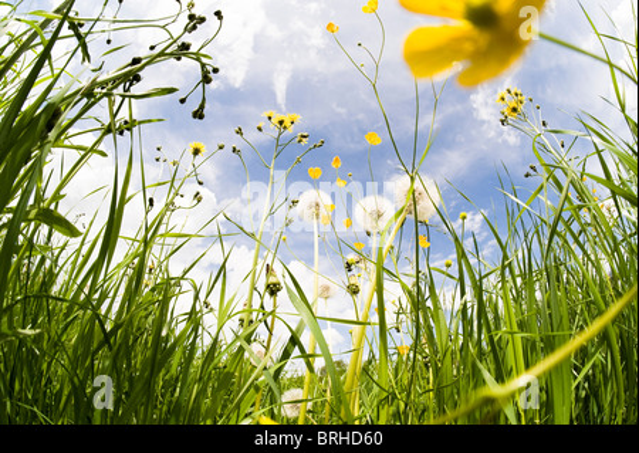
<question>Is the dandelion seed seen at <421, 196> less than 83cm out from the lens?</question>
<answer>Yes</answer>
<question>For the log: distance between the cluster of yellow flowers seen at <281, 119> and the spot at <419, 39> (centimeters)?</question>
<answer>40.1cm</answer>
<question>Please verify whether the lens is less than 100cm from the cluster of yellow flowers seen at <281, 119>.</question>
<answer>Yes</answer>
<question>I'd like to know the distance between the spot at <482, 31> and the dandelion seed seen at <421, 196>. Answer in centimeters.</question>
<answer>37.0cm</answer>
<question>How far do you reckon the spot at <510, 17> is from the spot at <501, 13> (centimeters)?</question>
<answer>0.4cm</answer>
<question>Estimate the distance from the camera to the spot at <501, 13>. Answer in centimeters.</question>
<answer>23.5cm</answer>
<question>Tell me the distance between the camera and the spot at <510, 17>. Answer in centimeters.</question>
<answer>23.4cm</answer>
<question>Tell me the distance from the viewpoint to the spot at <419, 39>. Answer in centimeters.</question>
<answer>23.9cm</answer>
